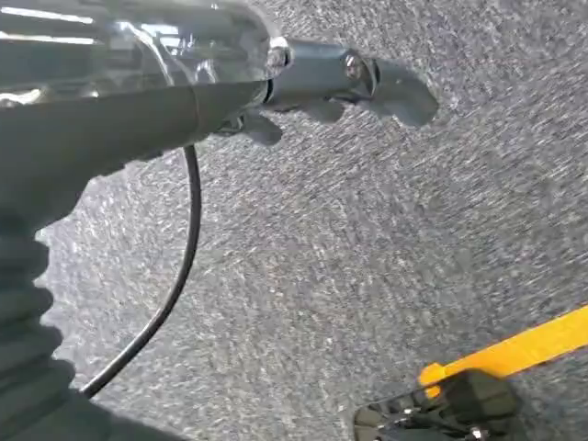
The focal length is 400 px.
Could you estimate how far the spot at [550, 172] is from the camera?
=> approx. 38.9 centimeters
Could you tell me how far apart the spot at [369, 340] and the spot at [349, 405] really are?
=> approx. 7.4 centimeters
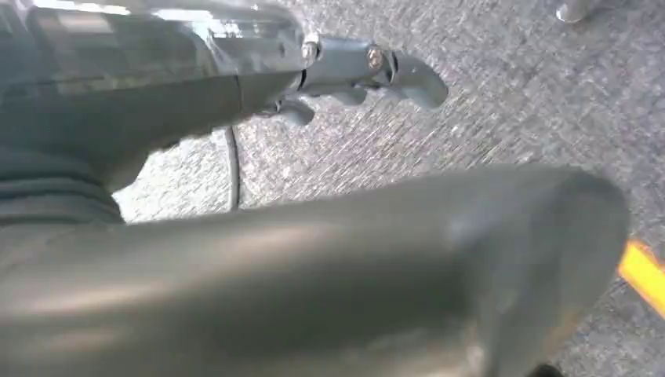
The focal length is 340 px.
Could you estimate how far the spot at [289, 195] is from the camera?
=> approx. 48.6 centimeters
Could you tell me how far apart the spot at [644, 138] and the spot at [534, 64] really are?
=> approx. 14.8 centimeters
